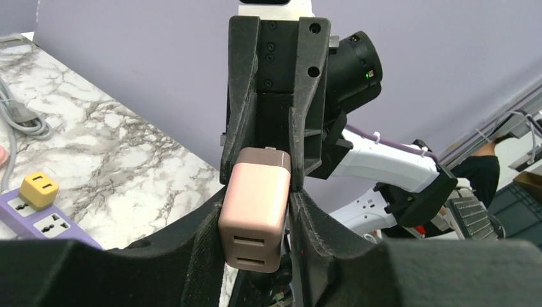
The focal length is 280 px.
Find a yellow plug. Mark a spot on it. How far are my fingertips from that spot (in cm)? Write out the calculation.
Where the fingertips would meet: pixel (260, 191), depth ≈ 14.9 cm
Yellow plug: pixel (38, 191), depth ≈ 39.4 cm
Forward = object depth − fingertip depth = 39.4 − 14.9 = 24.5 cm
Right of the fingertips ≈ -33.1 cm
Down from the fingertips ≈ 3.1 cm
Total distance = √(forward² + right² + down²) = √(24.5² + (-33.1)² + 3.1²) = 41.3 cm
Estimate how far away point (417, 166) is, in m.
0.40
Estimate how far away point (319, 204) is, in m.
0.88
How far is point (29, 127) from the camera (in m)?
0.51
